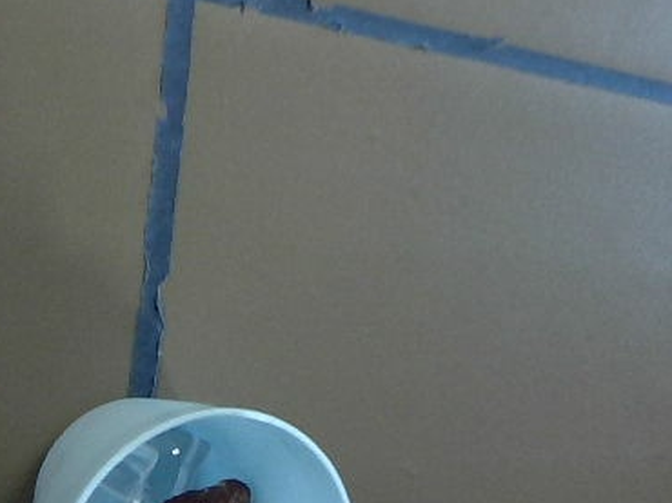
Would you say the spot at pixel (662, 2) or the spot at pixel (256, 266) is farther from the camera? The spot at pixel (662, 2).
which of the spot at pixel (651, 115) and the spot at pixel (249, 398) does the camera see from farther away The spot at pixel (651, 115).
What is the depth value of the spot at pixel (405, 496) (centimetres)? 32.2 centimetres.
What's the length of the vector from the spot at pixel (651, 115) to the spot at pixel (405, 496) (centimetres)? 20.0 centimetres.
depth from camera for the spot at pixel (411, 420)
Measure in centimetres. 32.2 centimetres.
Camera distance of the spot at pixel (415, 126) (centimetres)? 32.2 centimetres.
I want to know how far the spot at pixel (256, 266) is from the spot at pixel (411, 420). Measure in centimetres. 8.5 centimetres.
